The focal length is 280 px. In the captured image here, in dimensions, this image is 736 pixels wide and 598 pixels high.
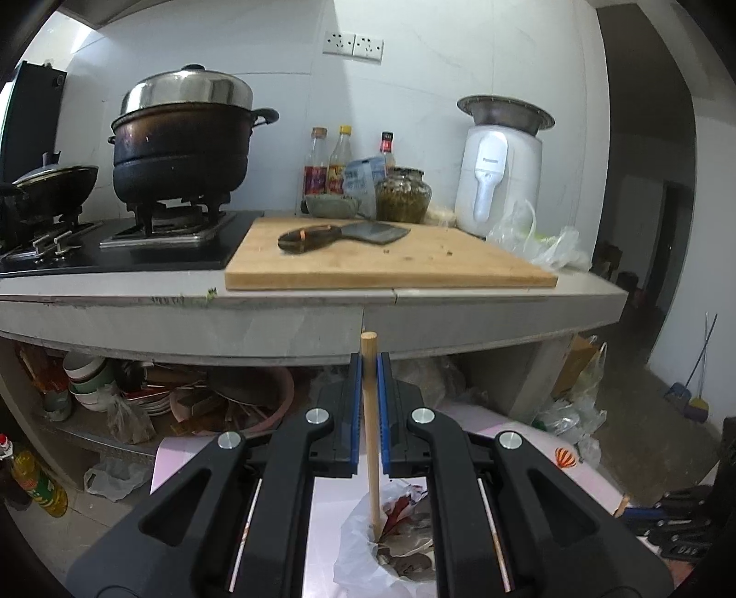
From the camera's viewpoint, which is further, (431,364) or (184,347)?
(431,364)

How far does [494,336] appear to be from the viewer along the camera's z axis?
336 millimetres

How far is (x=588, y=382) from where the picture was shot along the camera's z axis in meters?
1.073

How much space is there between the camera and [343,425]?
0.254ft

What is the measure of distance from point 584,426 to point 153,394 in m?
1.656

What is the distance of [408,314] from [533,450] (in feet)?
0.761

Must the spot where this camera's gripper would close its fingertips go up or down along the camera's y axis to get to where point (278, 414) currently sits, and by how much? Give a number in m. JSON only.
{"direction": "down", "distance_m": 0.199}

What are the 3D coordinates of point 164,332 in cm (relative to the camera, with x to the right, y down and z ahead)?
(-20.6, 4.0, 22.7)

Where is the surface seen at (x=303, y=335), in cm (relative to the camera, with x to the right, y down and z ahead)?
(-6.4, 4.1, 26.7)

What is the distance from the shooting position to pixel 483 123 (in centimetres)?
60.5

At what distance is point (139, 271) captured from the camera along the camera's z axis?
25.1cm

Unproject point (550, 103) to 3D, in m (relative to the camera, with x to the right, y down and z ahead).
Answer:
(0.732, -0.769, 0.778)

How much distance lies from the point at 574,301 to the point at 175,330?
0.535 metres

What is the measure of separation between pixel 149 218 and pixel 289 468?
46.4 cm

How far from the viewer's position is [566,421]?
62.3cm

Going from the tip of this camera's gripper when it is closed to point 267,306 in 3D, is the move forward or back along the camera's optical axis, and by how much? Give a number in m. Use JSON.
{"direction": "forward", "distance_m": 0.116}

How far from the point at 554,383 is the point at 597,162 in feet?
3.860

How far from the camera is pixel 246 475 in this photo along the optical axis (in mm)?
61

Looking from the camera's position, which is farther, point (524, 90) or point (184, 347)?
point (524, 90)

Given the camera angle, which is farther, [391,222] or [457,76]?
[457,76]

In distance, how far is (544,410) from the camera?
2.195 feet

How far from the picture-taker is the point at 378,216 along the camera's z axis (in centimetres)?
63.0

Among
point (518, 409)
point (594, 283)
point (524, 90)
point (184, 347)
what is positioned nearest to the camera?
point (184, 347)

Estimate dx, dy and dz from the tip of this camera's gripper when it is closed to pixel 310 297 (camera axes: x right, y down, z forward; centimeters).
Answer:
(-5.4, -3.0, 12.4)

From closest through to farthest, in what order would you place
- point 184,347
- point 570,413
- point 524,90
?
point 184,347
point 570,413
point 524,90

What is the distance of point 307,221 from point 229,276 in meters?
0.296

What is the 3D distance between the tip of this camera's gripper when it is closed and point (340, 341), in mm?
152
